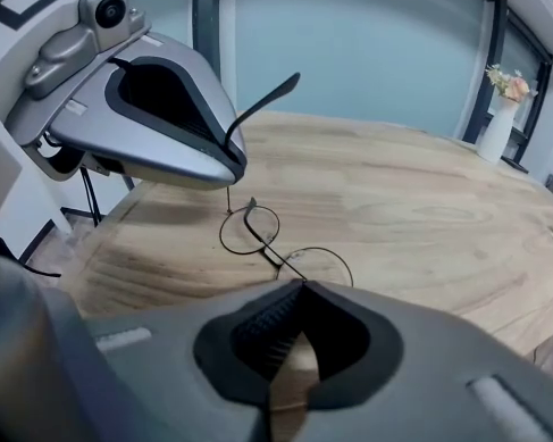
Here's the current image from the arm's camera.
I'd like the distance from the camera to the spot at pixel (388, 78). No need to be exact. Tell me briefly.
Roughly 606mm.
Of the spot at pixel (455, 199) and the spot at pixel (252, 69), which has the smaller depth? Tell me briefly.
the spot at pixel (455, 199)
Find the distance between the spot at pixel (199, 172) and the camera. No need to be exact. Tell me briefly.
83mm from the camera.
How do the spot at pixel (261, 71) and the spot at pixel (143, 201) compare, which is closer to the camera? Tell me briefly.
The spot at pixel (143, 201) is nearer.
Let me know the depth of the spot at pixel (361, 201). No need to be exact. Tell me briefly.
I'd estimate 183mm.
Straight-line distance, the spot at pixel (361, 201) to the spot at pixel (252, 69)? No need to be exact. Tell me briefly.
Best guess: 938mm.
